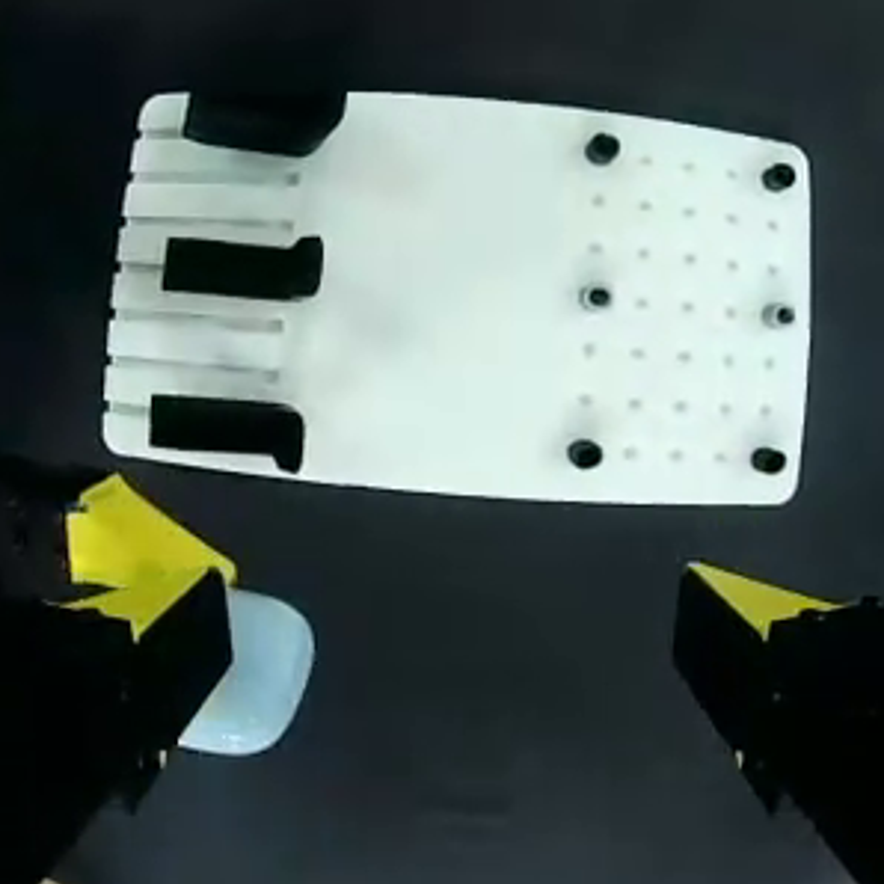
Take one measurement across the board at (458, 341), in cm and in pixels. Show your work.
Real span: about 15.7 cm
Edge pixels: (447, 492), (477, 99)
Span in pixels = sqrt((477 - 447)^2 + (492 - 99)^2) = 394 px
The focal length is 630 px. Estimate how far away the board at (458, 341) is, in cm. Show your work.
Depth = focal length * real span / span in pixels = 630 * 15.7 / 394 = 25.1 cm
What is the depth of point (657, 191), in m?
0.24
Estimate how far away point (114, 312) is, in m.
0.24
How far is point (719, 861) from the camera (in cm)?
24.6
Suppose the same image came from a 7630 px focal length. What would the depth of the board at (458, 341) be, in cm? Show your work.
Depth = focal length * real span / span in pixels = 7630 * 15.7 / 394 = 304.0 cm
